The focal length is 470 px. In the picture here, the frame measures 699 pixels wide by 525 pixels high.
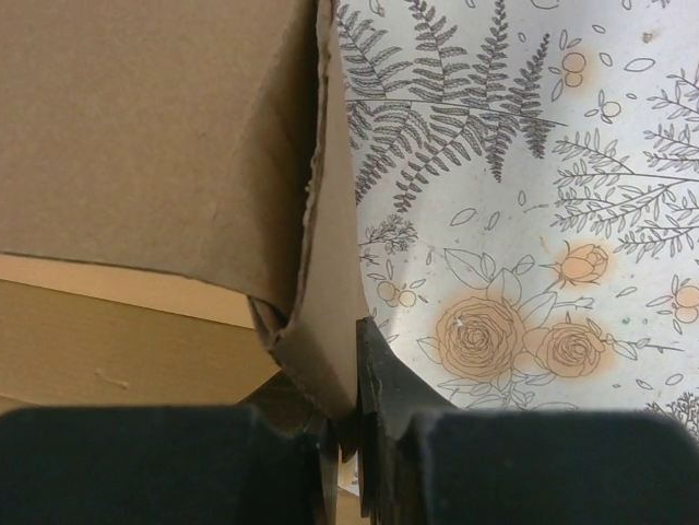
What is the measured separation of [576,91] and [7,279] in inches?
11.63

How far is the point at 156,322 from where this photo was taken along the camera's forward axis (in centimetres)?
24.2

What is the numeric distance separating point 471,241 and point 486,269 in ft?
0.049

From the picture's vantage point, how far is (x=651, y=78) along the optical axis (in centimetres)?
18.7

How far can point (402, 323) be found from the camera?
0.751 feet

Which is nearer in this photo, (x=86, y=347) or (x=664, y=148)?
(x=664, y=148)

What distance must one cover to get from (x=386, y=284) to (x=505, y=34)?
12.0 cm

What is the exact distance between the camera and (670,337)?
0.203 meters

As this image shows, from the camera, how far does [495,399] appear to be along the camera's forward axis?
225 mm

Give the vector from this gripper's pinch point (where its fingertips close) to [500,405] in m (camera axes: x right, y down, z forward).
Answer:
(0.073, 0.049, 0.076)

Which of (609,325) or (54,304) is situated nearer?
(609,325)

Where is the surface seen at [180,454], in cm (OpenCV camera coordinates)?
(-1.1, 1.3, 3.1)

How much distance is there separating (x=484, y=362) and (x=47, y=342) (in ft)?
0.720

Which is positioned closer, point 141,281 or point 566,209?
point 566,209

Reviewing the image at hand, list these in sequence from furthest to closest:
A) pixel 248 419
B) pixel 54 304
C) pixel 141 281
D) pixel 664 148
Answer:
pixel 54 304, pixel 141 281, pixel 664 148, pixel 248 419

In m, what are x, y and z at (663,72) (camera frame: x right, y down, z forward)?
(0.125, -0.075, 0.186)

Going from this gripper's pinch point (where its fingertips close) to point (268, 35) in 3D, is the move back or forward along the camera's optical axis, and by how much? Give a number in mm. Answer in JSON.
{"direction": "back", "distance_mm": 73}

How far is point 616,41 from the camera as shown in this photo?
187 millimetres

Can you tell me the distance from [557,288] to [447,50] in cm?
11.4

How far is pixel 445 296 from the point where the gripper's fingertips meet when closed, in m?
0.086

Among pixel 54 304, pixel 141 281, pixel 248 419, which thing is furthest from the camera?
pixel 54 304

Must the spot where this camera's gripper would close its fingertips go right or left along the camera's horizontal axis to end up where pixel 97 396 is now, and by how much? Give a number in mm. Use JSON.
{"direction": "left", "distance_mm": 121}

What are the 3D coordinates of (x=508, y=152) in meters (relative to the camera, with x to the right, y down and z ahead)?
(0.069, -0.047, 0.204)

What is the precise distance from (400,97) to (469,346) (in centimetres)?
11.8

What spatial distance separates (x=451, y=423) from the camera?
0.033m

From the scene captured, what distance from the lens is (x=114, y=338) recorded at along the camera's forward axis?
23.9 centimetres

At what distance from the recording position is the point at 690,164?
0.620 ft
